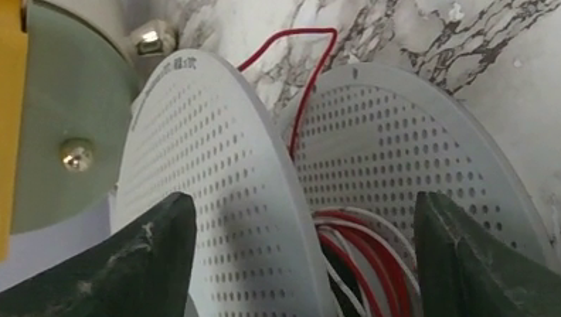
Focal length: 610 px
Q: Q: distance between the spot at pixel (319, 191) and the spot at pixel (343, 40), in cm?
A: about 5.8cm
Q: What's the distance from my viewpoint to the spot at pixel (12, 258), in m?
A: about 0.630m
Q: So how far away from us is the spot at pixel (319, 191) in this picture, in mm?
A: about 235mm
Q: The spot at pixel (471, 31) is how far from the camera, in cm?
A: about 16.8cm
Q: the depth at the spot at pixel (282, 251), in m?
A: about 0.126m
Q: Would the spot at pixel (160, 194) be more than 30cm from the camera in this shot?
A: no
